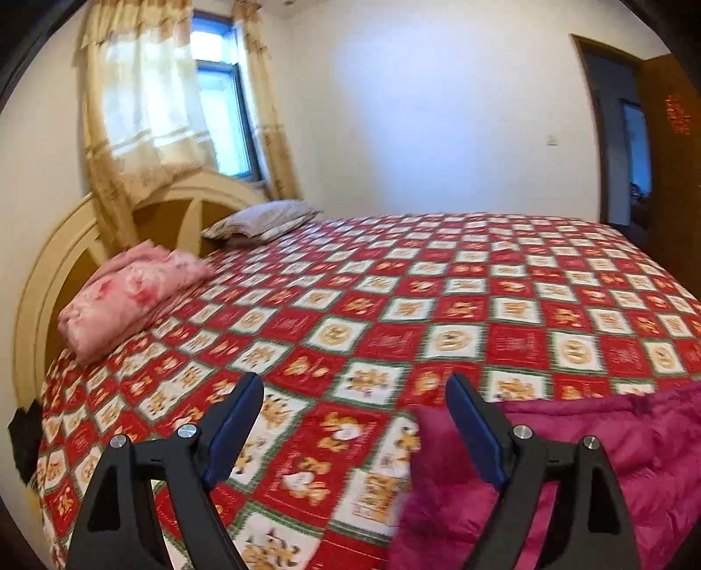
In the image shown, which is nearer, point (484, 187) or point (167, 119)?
point (167, 119)

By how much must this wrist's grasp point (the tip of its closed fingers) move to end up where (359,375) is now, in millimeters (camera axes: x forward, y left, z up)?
(226, -9, -64)

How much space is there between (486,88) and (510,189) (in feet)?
2.685

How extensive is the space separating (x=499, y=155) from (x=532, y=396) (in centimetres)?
200.0

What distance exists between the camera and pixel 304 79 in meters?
1.710

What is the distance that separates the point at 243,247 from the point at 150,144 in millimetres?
727

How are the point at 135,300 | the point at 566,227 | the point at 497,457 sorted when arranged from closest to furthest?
the point at 497,457, the point at 135,300, the point at 566,227

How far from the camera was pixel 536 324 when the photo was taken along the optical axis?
34.8 centimetres

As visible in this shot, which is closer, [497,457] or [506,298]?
[497,457]

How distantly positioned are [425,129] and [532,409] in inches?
81.84

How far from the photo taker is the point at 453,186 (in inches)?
72.01

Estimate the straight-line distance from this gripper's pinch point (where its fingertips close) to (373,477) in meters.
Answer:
0.156

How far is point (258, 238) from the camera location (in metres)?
1.169

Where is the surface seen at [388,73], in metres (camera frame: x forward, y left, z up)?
(1.519, -0.276, 1.774)

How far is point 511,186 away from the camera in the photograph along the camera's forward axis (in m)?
1.653

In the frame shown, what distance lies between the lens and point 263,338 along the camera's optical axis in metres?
0.465

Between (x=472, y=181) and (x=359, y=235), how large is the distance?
131.1cm

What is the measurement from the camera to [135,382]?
1.234ft

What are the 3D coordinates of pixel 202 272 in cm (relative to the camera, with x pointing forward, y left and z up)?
(82.3, 52.0, 10.1)

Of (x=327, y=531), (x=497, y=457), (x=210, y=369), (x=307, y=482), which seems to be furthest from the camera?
(x=210, y=369)

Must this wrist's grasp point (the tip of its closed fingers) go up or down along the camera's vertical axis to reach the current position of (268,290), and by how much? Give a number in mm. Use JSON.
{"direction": "up", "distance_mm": 65}

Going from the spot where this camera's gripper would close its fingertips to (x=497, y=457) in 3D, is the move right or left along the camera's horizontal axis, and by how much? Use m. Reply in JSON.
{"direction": "right", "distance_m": 0.041}

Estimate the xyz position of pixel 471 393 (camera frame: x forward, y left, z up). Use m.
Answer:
(0.089, -0.044, -0.033)

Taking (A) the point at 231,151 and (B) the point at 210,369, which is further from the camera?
(A) the point at 231,151

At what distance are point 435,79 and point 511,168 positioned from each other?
89.1 cm

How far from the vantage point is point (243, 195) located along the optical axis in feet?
4.817

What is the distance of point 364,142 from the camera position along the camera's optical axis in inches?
74.04
